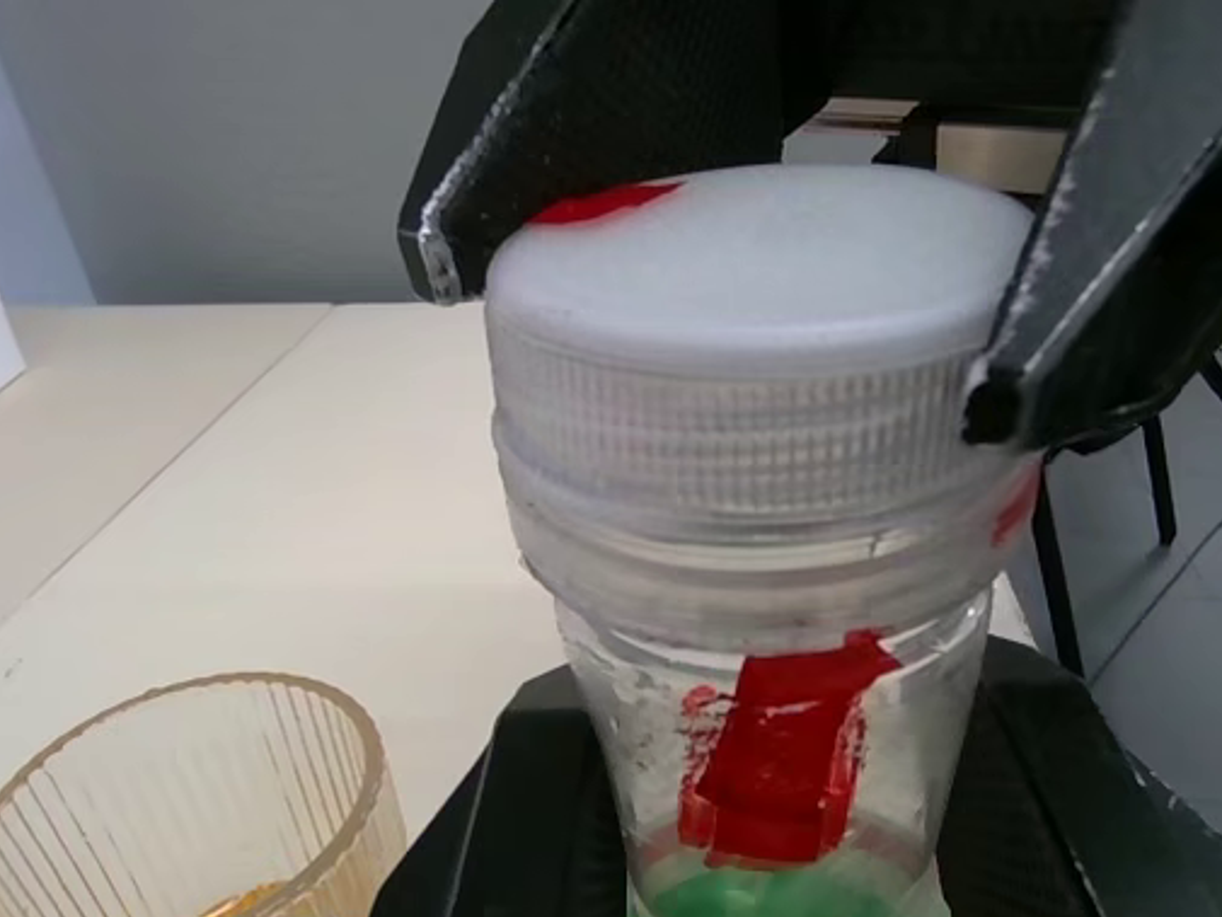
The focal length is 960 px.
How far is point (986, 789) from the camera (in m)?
0.07
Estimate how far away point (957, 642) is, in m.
0.06
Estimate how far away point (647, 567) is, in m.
0.06
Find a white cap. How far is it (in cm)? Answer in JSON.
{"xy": [734, 349], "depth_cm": 5.1}
